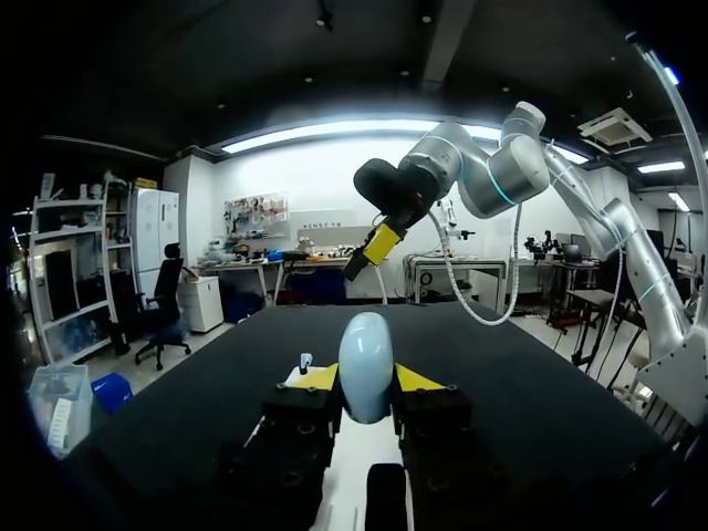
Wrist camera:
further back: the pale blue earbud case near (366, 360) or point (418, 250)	point (418, 250)
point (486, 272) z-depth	2.40 meters
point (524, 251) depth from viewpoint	2.84 meters
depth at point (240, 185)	3.07 meters
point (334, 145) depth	2.98 meters
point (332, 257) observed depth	2.75 meters
